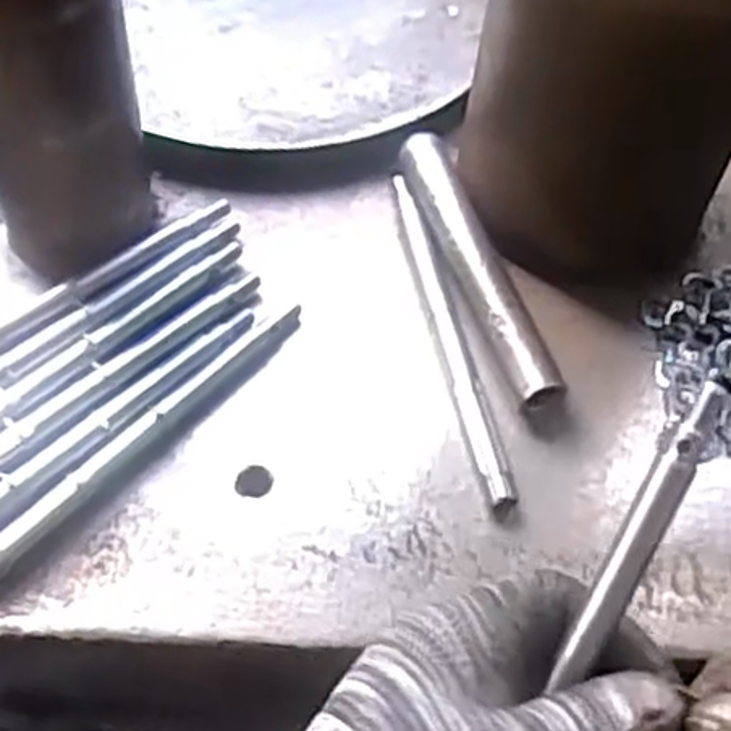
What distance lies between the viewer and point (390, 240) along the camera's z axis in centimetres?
48.8

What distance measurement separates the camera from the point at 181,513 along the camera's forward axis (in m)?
0.41

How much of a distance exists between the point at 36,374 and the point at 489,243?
0.19m

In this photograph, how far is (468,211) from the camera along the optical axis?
0.47 m

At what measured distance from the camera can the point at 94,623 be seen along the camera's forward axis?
38.3cm

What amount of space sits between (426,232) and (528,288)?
0.05 m

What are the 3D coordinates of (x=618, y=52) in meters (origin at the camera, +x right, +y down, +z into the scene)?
(0.088, -0.108, 0.384)

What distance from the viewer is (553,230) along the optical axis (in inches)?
18.21

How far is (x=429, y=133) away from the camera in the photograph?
0.50 metres

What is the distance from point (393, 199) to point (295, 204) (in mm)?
45

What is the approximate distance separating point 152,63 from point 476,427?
0.751ft

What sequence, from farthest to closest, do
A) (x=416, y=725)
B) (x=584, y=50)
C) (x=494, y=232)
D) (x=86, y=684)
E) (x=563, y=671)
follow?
(x=494, y=232) > (x=86, y=684) > (x=584, y=50) > (x=563, y=671) > (x=416, y=725)

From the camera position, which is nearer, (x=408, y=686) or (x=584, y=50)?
(x=408, y=686)

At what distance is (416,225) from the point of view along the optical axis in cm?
48.3

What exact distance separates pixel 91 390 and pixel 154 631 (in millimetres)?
98

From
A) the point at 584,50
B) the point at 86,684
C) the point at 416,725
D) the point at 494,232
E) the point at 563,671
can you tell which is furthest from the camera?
the point at 494,232

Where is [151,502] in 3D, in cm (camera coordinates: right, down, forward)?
(-8.0, 5.1, 40.8)

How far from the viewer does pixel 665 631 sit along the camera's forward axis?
39.5cm

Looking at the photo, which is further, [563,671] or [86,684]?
[86,684]

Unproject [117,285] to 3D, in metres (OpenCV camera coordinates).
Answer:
(-0.102, -0.033, 0.449)

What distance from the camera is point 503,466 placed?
419 mm

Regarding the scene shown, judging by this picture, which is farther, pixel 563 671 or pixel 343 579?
pixel 343 579

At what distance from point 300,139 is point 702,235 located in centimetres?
18.6
